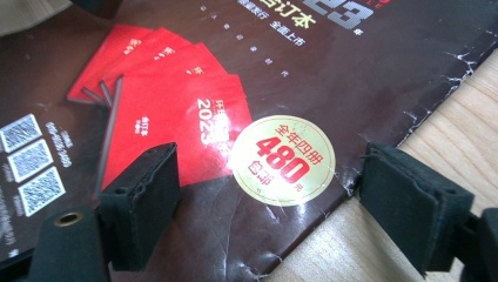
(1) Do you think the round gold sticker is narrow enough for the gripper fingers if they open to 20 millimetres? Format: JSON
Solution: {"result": false}
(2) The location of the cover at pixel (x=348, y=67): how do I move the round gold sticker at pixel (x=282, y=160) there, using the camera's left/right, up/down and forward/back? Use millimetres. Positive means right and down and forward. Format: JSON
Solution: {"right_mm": 37, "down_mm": -45, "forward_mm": 22}
